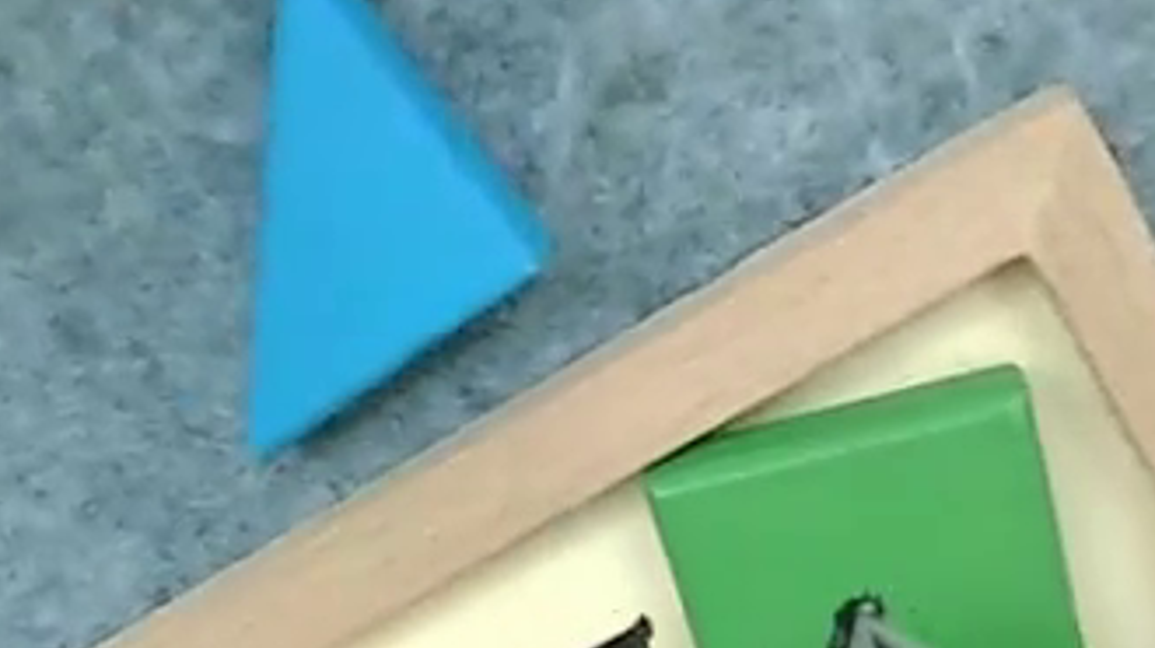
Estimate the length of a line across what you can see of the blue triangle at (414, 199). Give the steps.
True size ≈ 2.2 cm
Edges: (265, 191), (531, 207)
Size in pixels = √((531 − 265)² + (207 − 191)²) = 266 px
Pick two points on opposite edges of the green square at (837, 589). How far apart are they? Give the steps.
True size ≈ 3.5 cm
Edges: (692, 626), (1059, 535)
Size in pixels = √((1059 − 692)² + (626 − 535)²) = 378 px
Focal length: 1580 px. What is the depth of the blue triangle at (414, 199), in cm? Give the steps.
Distance = focal length × true size / size in pixels = 1580 × 2.2 / 266 = 13.1 cm
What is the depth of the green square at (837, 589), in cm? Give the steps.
Distance = focal length × true size / size in pixels = 1580 × 3.5 / 378 = 14.6 cm
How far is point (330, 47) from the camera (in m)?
0.130
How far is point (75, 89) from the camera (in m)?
0.140
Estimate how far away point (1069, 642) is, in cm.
14.7
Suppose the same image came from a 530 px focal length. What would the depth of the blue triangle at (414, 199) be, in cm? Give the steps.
Distance = focal length × true size / size in pixels = 530 × 2.2 / 266 = 4.4 cm
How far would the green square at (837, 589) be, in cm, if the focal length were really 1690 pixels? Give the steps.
Distance = focal length × true size / size in pixels = 1690 × 3.5 / 378 = 15.6 cm
